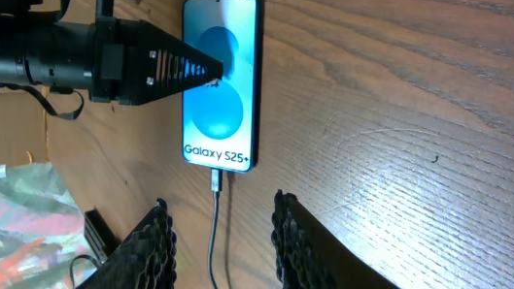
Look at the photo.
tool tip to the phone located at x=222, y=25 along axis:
215 mm
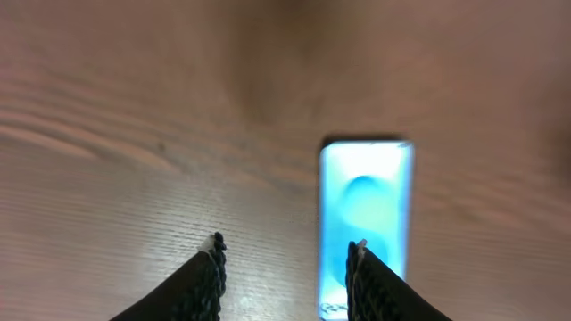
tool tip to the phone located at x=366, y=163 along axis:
145 mm
